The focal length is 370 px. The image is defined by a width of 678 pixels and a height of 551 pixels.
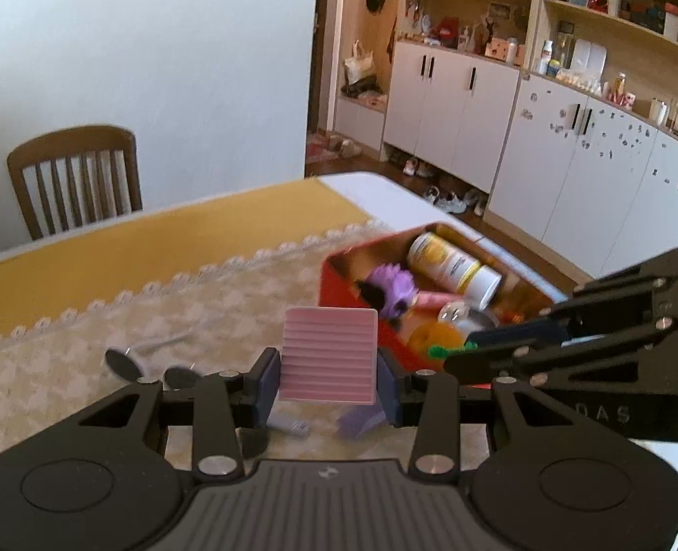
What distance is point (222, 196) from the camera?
55.0cm

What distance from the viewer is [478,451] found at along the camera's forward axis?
26.4cm

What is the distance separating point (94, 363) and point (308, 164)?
8.283 ft

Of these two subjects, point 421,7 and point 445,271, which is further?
point 421,7

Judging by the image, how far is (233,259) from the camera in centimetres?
43.0

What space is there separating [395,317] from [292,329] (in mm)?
209

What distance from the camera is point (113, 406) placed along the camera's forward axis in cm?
7.5

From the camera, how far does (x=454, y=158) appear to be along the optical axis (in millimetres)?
2197

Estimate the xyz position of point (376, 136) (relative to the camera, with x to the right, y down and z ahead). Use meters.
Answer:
(0.293, -1.076, 2.728)

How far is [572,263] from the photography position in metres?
1.75

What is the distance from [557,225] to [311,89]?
2.25 meters

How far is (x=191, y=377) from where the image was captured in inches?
10.28

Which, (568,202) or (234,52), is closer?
(234,52)

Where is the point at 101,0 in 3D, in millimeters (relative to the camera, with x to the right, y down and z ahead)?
(-655, -762, 646)

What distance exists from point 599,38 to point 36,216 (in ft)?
8.88

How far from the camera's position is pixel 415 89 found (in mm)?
2233

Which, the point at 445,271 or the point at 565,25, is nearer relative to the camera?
the point at 445,271

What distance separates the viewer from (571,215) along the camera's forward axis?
65.77 inches

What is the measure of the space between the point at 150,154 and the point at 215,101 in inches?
10.74

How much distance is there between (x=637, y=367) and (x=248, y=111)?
1297 millimetres

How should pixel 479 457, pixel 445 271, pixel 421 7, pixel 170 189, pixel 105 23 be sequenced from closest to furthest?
pixel 479 457 → pixel 445 271 → pixel 105 23 → pixel 170 189 → pixel 421 7

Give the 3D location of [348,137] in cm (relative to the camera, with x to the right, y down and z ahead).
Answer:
(8.8, -116.2, 296.5)

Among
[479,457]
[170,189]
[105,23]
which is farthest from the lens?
[170,189]
